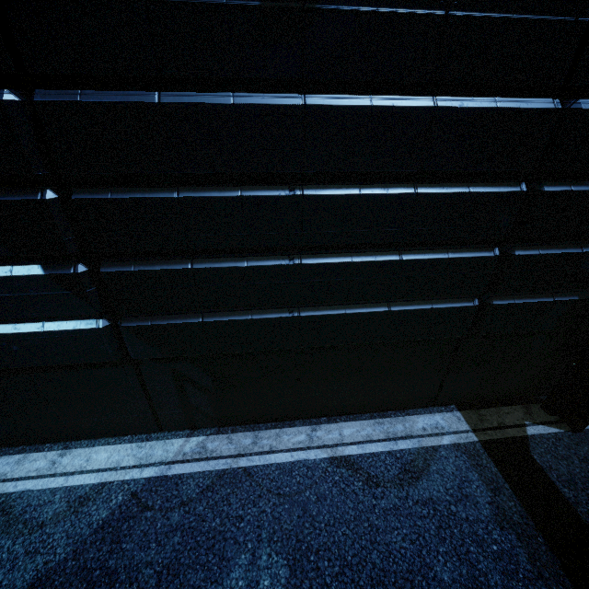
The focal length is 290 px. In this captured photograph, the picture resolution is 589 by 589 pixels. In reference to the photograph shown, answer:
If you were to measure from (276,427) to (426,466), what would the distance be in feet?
9.98

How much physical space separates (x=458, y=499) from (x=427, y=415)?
168 centimetres

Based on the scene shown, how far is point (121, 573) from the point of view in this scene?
4336mm

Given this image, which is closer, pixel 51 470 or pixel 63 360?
pixel 63 360

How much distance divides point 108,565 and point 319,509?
331cm

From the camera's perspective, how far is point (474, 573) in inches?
172

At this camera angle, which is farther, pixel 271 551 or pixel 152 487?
pixel 152 487

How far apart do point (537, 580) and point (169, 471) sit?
6098 millimetres

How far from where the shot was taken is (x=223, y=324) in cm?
459

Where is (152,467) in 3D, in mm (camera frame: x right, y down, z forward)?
(-2710, 3289, 5613)

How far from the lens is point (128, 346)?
4652mm

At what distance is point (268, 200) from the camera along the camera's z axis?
3.65 metres

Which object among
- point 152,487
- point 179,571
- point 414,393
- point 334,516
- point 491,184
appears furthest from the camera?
point 414,393

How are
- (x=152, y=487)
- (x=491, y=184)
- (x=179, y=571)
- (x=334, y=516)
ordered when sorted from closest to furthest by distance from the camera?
(x=491, y=184)
(x=179, y=571)
(x=334, y=516)
(x=152, y=487)

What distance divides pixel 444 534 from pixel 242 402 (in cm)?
405

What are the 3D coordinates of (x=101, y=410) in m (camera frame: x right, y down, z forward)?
(-3.68, 2.22, 5.62)

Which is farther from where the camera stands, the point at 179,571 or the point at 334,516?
the point at 334,516

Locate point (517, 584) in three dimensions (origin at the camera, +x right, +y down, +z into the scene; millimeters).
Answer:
(3247, 4225, 4285)

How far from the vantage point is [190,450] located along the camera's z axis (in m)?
5.89

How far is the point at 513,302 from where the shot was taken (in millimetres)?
5055

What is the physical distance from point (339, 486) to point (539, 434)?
4.52m

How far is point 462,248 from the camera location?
4.45 meters

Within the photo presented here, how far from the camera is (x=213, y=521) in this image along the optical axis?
489cm
